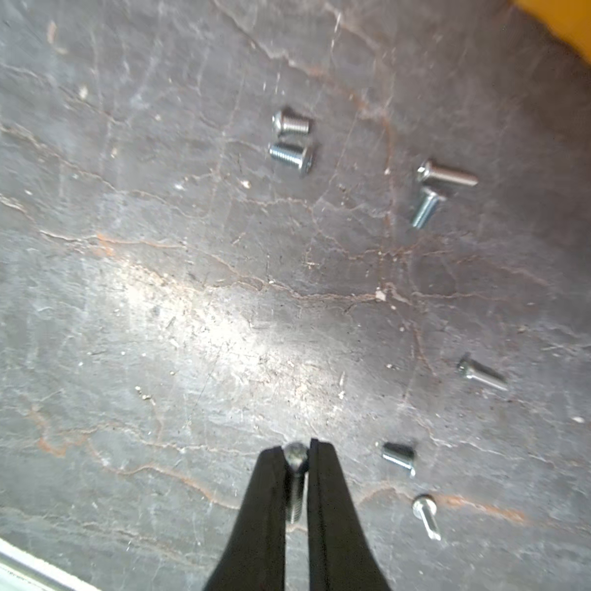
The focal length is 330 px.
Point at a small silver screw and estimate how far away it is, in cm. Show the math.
Position in the image: (297, 156)
Edge pixels: (271, 156), (311, 161)
Size in pixels = sqrt((311 - 271)^2 + (161 - 156)^2) = 40 px
Physical size ≈ 1.6 cm
Distance from the camera = focal length * physical size / size in pixels = 330 * 1.6 / 40 = 13.2 cm
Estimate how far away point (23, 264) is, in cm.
14.4
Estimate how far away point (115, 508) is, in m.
0.171
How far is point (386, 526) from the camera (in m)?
0.171
